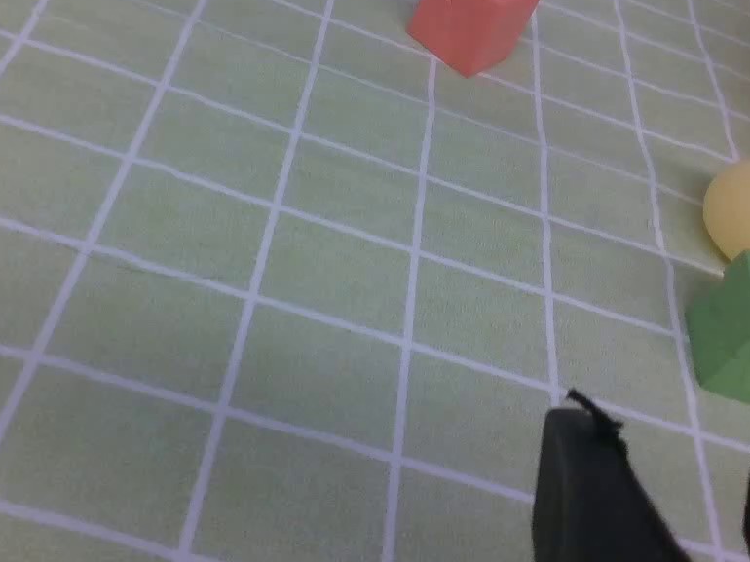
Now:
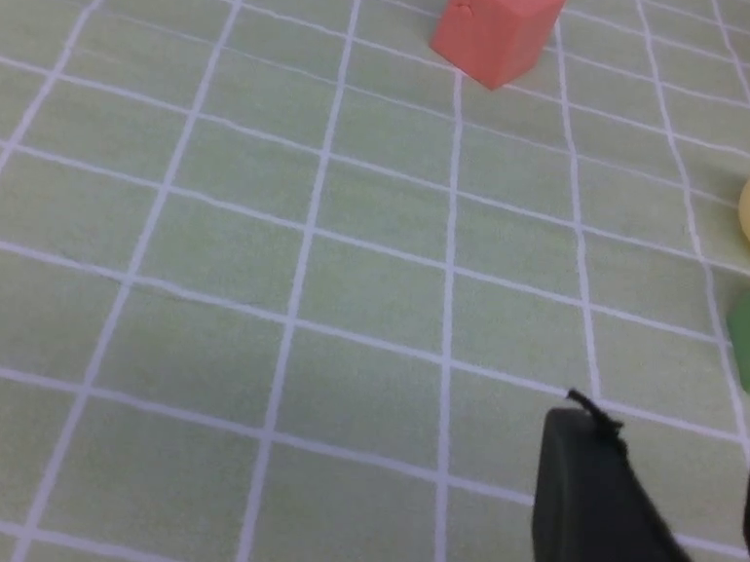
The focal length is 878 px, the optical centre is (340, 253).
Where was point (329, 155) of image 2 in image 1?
[300, 134]
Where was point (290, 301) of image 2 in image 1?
[253, 277]
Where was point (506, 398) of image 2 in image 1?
[464, 383]
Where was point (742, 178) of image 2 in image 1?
[708, 176]
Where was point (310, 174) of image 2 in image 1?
[279, 152]
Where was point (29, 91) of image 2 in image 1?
out of view
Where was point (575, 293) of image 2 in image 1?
[538, 282]
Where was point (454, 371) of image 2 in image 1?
[414, 354]
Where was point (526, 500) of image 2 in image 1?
[482, 485]
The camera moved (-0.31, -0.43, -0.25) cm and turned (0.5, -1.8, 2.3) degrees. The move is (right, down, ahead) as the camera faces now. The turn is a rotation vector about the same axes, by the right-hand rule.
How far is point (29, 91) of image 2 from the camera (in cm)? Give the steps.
Match in image 1: out of view, so can't triangulate
Depth by eye ≈ 29.4 cm
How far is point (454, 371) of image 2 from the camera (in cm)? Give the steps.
Match in image 1: (414, 354)
Lens distortion: small
Without the rotation = (414, 354) rotated by (-0.5, 1.8, -2.3) degrees = (446, 358)
Parallax in y = 358 − 371 = -13 px
Pixels from centre = 358 − 253 = 105 px
Depth = (focal length × move down − pixels from centre × move ahead) ÷ parallax = (878 × (-0.43) − 105 × (-0.25)) ÷ (-13) = (-377.54 − (-26.25)) ÷ (-13) = -351.29 ÷ (-13) = 27.0 cm
